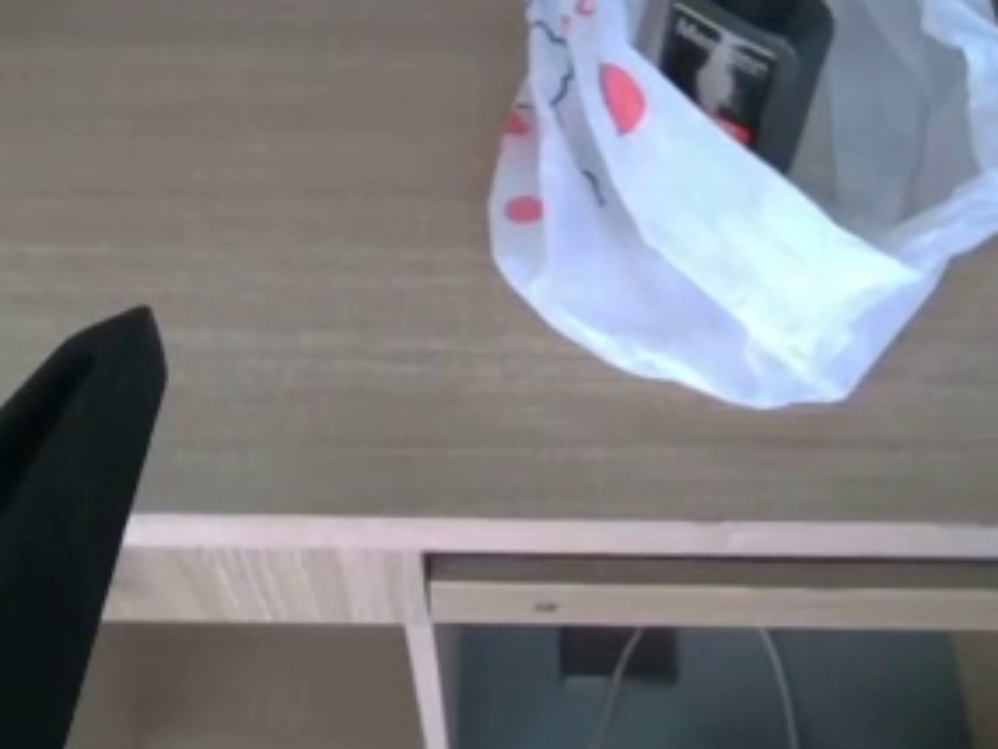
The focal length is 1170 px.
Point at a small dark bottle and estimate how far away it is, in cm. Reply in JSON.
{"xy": [751, 22], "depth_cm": 43.9}
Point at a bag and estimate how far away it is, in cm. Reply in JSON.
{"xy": [733, 278], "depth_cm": 41.2}
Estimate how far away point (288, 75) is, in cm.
55.7
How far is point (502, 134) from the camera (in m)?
0.54
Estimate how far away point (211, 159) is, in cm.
52.4
